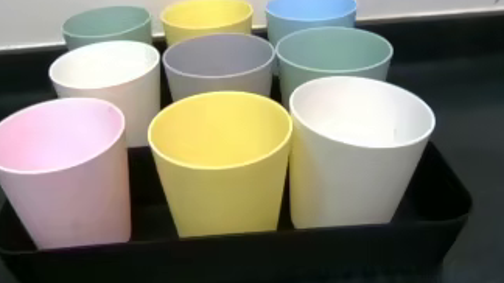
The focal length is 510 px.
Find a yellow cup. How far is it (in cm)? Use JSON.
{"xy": [221, 132], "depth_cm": 28.6}
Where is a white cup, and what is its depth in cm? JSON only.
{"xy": [363, 122], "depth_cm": 28.1}
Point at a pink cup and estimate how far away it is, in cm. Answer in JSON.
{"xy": [55, 146], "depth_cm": 28.1}
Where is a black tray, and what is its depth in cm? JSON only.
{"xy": [162, 262], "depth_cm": 26.2}
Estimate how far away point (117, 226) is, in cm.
28.2
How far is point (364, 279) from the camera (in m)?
0.28
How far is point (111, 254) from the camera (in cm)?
25.6
